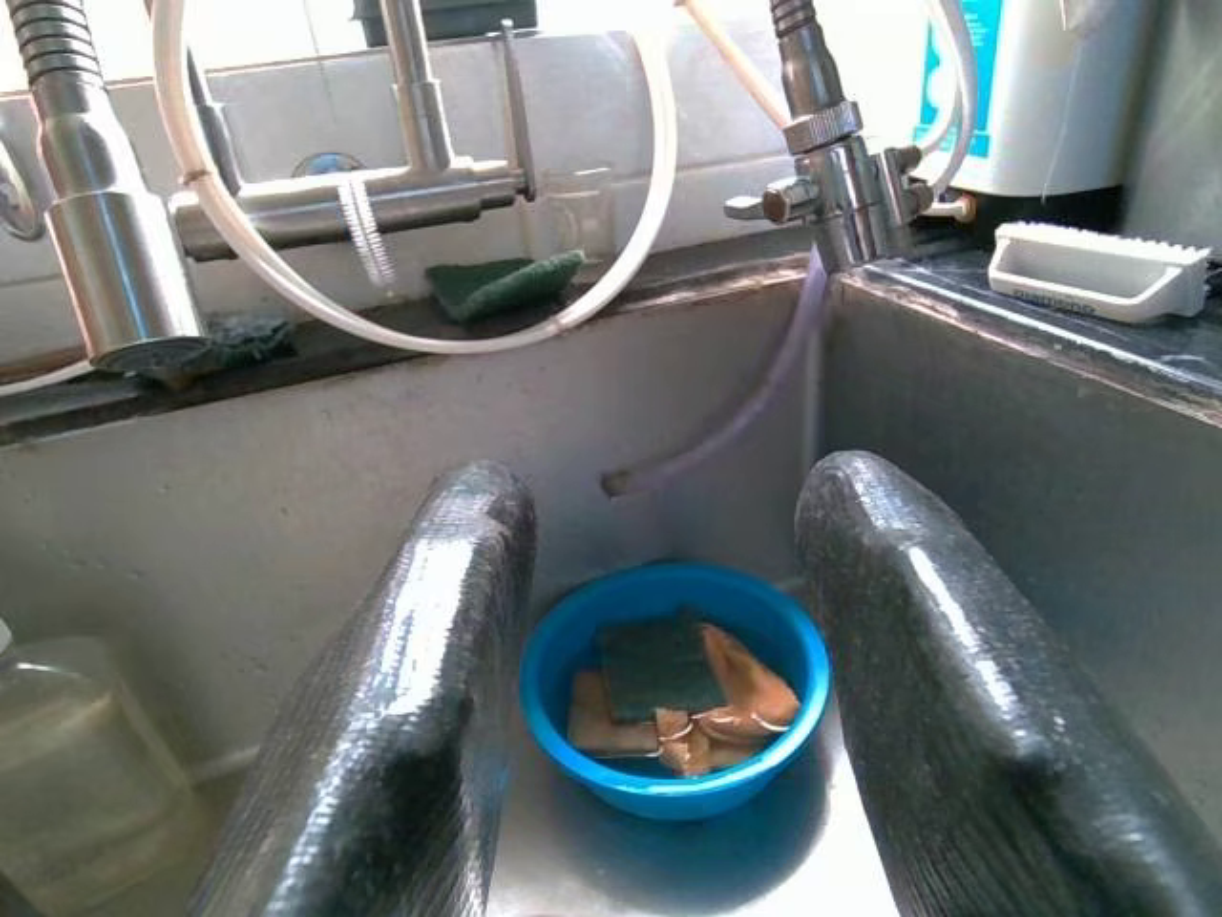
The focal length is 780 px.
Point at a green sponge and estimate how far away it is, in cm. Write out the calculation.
Pixel: (472, 291)
Edges: (436, 296), (571, 280)
Size in the image = sqrt((571 - 436)^2 + (296 - 280)^2) = 136 px
Actual size ≈ 6.8 cm
Depth = focal length * actual size / size in the image = 780 * 6.8 / 136 = 39.0 cm
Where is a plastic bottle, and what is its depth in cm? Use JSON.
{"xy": [100, 812], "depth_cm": 34.2}
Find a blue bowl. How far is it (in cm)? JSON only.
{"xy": [760, 616], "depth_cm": 43.0}
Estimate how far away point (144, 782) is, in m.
0.361
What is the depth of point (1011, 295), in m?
0.330
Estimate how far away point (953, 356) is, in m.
0.340
